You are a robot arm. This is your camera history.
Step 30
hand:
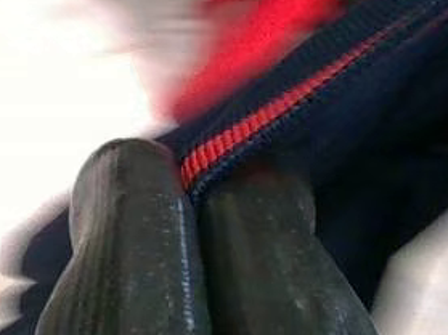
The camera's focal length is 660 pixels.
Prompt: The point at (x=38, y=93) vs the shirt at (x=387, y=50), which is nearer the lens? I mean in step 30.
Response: the shirt at (x=387, y=50)

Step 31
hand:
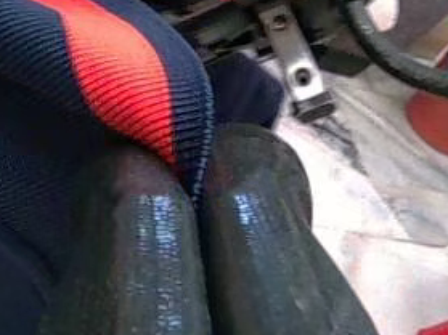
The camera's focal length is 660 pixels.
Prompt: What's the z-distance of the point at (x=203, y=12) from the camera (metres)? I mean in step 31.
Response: 0.210 m

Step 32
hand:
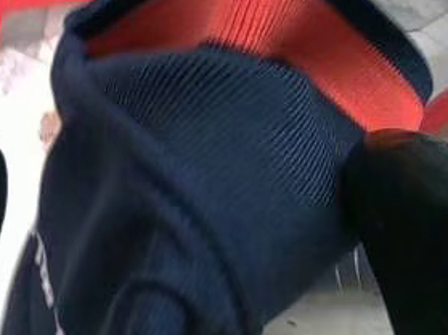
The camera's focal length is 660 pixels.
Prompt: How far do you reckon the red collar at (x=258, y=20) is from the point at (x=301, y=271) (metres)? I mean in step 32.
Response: 0.043 m

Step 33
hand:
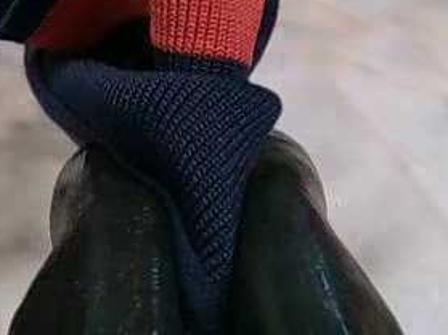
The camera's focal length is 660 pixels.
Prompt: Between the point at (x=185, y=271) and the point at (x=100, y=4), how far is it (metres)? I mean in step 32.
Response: 0.055 m

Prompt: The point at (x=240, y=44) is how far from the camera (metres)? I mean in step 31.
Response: 0.214 m

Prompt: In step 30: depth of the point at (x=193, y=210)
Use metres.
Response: 0.076 m

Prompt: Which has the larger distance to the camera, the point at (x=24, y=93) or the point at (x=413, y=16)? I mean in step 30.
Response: the point at (x=24, y=93)

